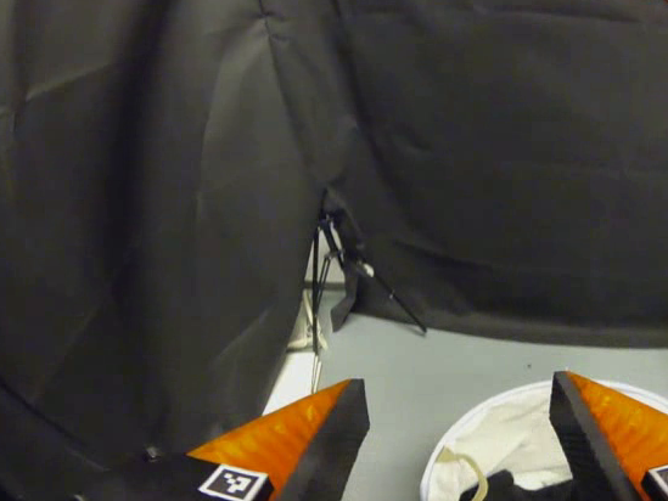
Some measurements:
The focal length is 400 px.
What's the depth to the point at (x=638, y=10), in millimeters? 410mm
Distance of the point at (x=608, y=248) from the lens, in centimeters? 72.7cm
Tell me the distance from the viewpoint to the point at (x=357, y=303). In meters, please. 1.097m
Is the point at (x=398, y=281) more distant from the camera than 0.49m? yes
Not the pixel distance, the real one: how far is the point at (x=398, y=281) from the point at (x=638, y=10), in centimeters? 91.5cm
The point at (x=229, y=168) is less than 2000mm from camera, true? yes
